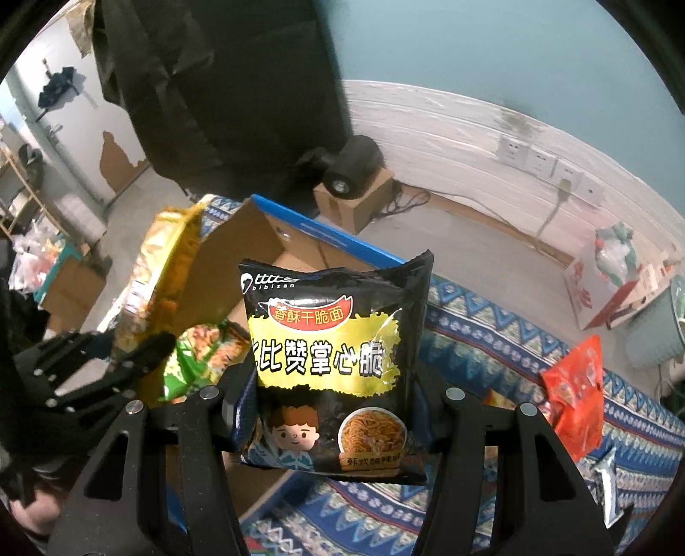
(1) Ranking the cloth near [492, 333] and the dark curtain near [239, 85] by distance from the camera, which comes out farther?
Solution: dark curtain
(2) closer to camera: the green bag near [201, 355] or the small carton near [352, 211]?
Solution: green bag
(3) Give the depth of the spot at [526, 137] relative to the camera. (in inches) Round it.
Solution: 19
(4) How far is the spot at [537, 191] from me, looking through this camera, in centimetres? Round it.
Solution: 57
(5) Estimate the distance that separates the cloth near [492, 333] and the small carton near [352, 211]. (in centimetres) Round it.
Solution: 63
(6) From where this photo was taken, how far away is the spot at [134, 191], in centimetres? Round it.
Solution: 163
